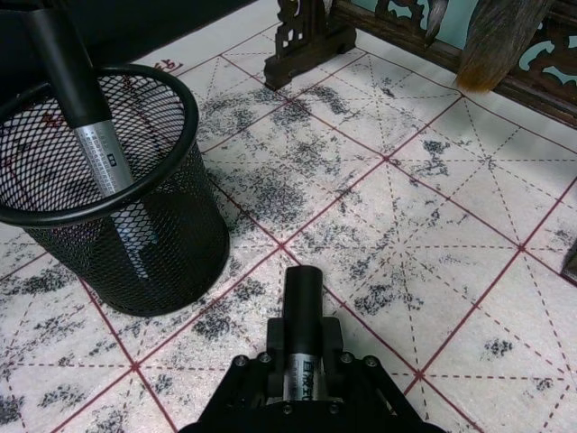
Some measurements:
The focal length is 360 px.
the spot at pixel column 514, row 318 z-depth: 18.1 centimetres
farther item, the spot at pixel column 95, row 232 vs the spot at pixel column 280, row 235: The spot at pixel column 280, row 235
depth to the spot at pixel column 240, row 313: 19.0 centimetres
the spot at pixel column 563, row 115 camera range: 18.8 centimetres
